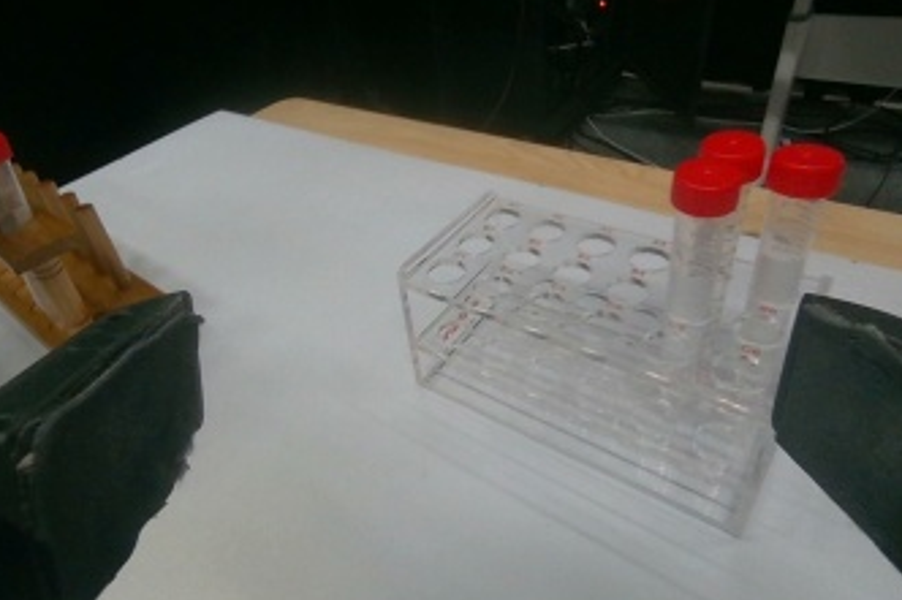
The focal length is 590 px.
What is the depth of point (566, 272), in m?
0.253
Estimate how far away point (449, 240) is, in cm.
27.8
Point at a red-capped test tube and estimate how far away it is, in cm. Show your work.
Position in the image: (805, 177)
Edges: (763, 342), (812, 144)
Apparent size = √((812 - 763)² + (342 - 144)²) = 204 px
True size ≈ 6.8 cm
Depth = focal length × true size / apparent size = 590 × 6.8 / 204 = 19.7 cm
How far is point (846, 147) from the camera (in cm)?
161.0
